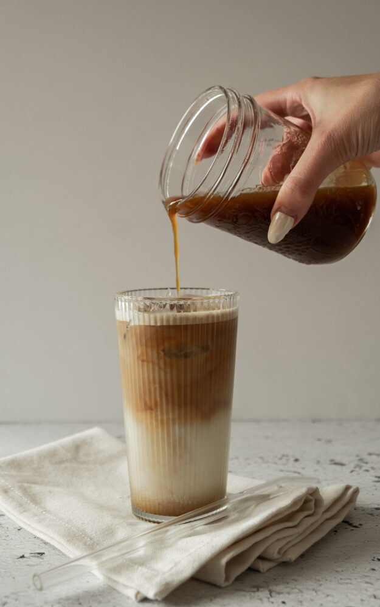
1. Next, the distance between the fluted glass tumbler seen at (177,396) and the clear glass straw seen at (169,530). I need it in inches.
roughly 3.1 in
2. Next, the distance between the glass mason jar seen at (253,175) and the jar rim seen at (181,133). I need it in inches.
roughly 3.1 in
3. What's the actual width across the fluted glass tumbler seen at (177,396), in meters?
It's about 0.066 m across.
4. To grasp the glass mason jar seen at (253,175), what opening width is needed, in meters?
0.075 m, roughly.
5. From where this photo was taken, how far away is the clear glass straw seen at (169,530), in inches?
22.0 in from the camera.
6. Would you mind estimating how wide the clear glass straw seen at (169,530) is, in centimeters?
Close to 0.9 cm.
